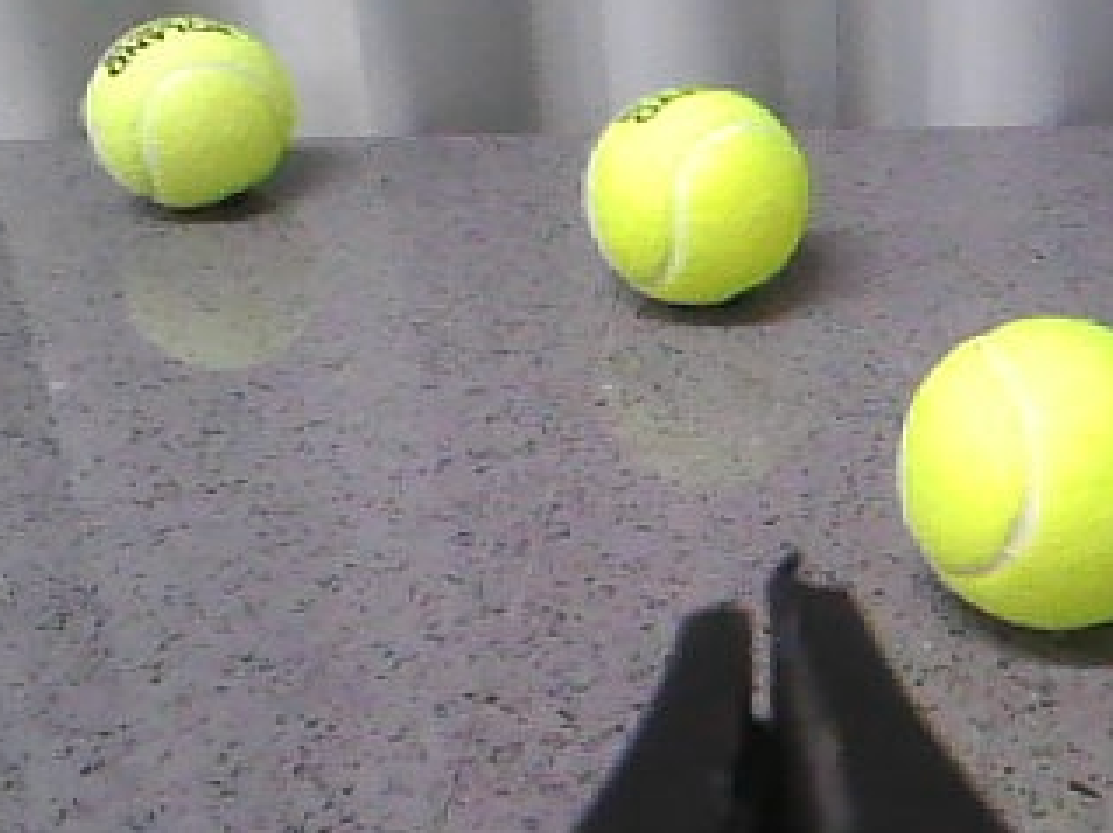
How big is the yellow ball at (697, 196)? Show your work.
True size ≈ 6.8 cm
Edge pixels: (586, 196), (810, 196)
Size in pixels = 810 − 586 = 224 px
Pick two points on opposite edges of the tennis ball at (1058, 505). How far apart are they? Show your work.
True size ≈ 6.5 cm
Edge pixels: (1058, 320), (1058, 628)
Size in pixels = 628 − 320 = 308 px
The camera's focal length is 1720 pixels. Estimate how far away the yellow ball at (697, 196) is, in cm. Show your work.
Depth = focal length × true size ÷ size in pixels = 1720 × 6.8 ÷ 224 = 52.2 cm
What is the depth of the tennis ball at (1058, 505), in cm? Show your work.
Depth = focal length × true size ÷ size in pixels = 1720 × 6.5 ÷ 308 = 36.3 cm
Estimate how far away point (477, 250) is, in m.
0.586
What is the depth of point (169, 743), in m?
0.358
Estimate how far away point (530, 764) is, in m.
0.347
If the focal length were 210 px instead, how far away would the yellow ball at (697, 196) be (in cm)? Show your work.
Depth = focal length × true size ÷ size in pixels = 210 × 6.8 ÷ 224 = 6.4 cm
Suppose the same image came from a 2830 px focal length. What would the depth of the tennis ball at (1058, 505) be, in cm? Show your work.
Depth = focal length × true size ÷ size in pixels = 2830 × 6.5 ÷ 308 = 59.7 cm
